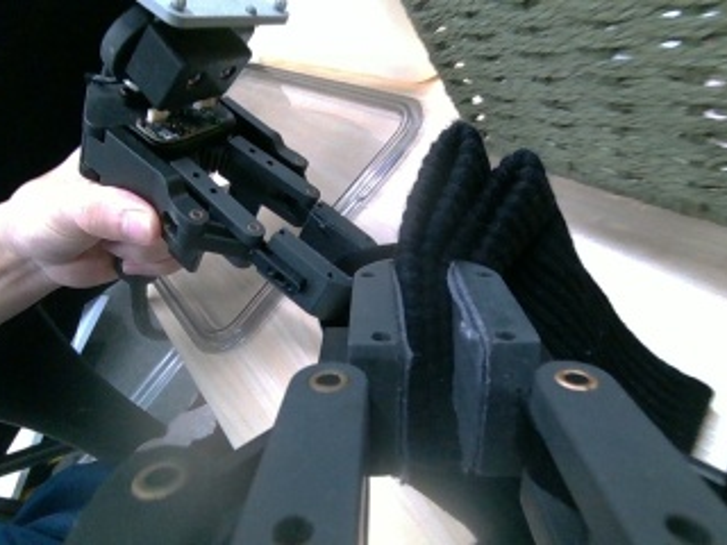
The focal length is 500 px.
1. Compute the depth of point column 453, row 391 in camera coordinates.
0.092 metres.
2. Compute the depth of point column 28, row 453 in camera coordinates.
1.322 metres.
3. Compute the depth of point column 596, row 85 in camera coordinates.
0.164 metres.
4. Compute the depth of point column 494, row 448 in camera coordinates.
0.077 metres.
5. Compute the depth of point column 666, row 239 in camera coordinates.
0.183 metres.
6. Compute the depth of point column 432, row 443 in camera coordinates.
0.092 metres.
